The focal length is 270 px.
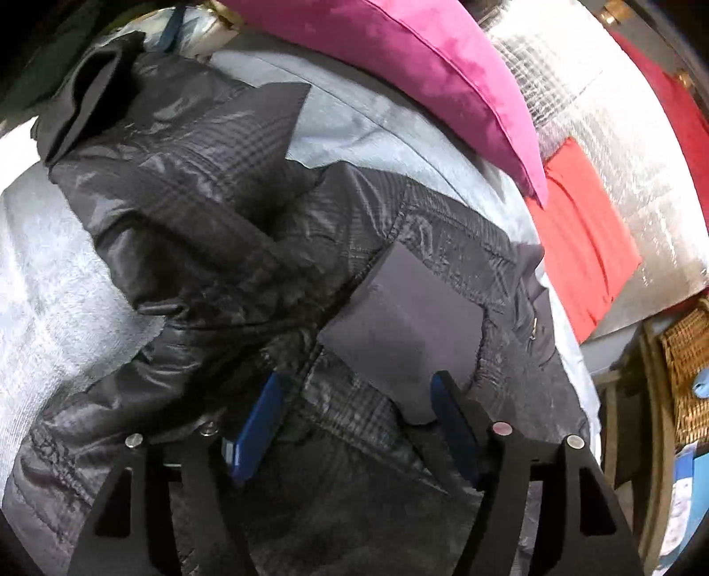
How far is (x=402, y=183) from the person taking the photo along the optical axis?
0.188m

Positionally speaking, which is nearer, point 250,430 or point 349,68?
point 250,430

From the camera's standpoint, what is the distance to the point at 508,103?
0.200 metres

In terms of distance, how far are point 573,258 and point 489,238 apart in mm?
459

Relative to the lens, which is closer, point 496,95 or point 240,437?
point 240,437

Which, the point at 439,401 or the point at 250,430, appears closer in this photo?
the point at 250,430

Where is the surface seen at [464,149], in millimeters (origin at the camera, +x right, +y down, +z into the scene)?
(139, -187, 278)

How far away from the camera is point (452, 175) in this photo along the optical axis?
27.7 centimetres

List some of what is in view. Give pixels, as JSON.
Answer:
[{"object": "grey bed cover", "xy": [58, 283]}]

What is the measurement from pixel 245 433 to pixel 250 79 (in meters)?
0.341

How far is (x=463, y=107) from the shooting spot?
0.213 m

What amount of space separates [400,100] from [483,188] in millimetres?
149

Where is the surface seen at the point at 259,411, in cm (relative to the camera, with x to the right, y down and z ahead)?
(-2.9, 3.5, 7.7)

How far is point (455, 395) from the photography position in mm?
90

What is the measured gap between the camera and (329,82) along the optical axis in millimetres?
228

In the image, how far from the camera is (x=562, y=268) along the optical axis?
472mm

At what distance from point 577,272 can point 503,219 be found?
37.2cm

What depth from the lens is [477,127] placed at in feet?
0.746
